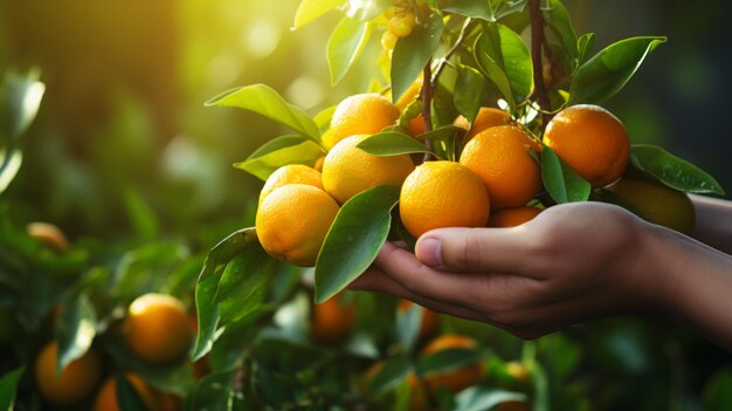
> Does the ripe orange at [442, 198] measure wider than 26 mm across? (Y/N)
Y.
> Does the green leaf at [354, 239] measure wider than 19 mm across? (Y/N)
Y.
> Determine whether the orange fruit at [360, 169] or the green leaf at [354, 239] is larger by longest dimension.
The green leaf.
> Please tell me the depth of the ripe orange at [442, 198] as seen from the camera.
788 mm.
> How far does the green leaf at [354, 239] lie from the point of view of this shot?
799 mm.
